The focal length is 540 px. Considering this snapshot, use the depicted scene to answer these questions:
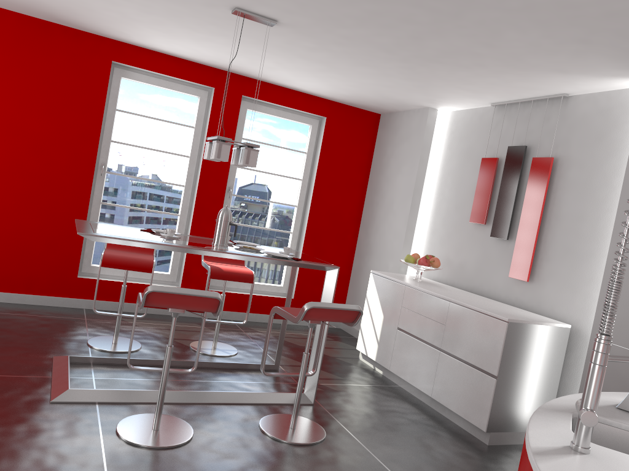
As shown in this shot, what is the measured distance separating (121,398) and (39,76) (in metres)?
3.21

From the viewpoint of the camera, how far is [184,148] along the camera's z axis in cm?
567

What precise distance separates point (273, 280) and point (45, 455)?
12.5ft

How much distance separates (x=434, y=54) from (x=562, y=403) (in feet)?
9.00

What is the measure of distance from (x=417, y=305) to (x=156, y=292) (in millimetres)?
2455

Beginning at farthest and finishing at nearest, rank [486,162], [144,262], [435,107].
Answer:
[435,107], [486,162], [144,262]

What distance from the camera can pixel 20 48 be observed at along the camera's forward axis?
4.84 meters

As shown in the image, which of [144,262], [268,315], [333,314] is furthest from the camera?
[268,315]

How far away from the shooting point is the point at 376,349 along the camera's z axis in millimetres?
4972

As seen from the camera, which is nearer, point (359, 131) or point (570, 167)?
point (570, 167)

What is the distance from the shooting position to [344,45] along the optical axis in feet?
13.2

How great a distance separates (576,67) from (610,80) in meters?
0.33

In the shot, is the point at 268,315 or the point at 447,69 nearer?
the point at 447,69

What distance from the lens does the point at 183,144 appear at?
5.66 m

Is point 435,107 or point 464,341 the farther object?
point 435,107

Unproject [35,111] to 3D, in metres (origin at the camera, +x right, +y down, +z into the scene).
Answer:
(-2.53, -1.13, 4.96)

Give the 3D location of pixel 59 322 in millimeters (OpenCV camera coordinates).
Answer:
(-2210, 754, 4728)

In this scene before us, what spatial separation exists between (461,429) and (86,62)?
453 cm

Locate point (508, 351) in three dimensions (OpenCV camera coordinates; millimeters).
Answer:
(1310, 780, 3671)

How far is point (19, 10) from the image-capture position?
4.74 metres

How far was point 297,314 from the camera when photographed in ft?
10.5

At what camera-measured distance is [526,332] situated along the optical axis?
3717 millimetres

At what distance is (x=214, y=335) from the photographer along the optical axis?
4.75 metres
